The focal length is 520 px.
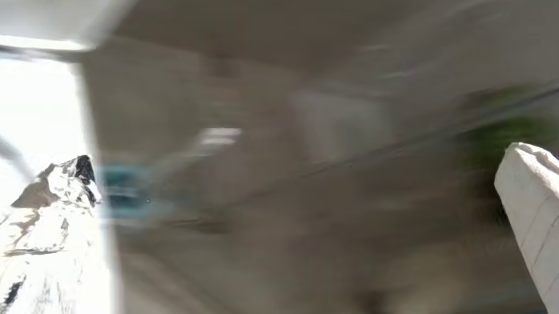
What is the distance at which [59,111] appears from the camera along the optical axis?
70.3 cm

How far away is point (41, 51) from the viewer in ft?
2.192

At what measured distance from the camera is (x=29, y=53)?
0.661 meters

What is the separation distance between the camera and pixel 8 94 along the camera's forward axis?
656mm

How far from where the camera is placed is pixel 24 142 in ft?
2.130
